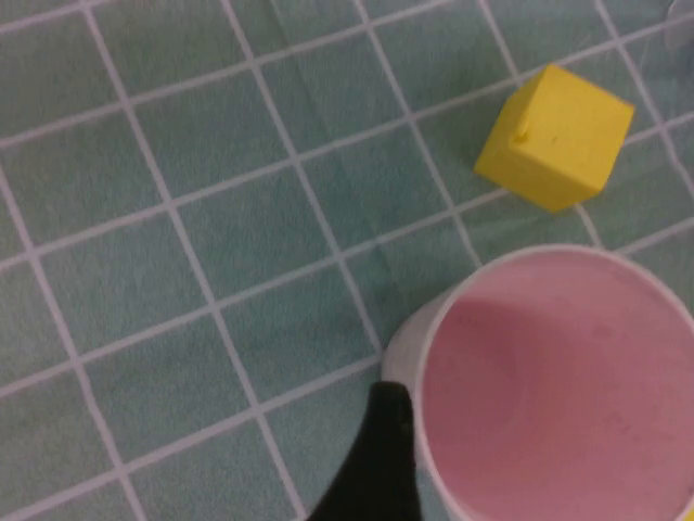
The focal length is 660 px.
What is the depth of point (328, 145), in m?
0.257
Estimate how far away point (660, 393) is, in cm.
18.6
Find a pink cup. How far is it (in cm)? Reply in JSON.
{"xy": [545, 371], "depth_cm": 23.1}
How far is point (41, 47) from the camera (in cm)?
24.5
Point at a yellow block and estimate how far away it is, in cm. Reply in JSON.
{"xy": [560, 130], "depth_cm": 23.5}
